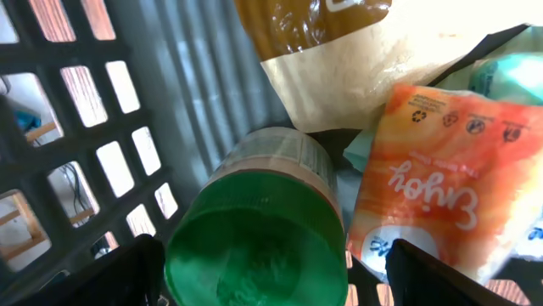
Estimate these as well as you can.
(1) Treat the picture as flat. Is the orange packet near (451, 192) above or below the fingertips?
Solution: above
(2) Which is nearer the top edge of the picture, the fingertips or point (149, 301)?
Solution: the fingertips
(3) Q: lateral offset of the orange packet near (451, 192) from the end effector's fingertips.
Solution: 5.8cm to the right
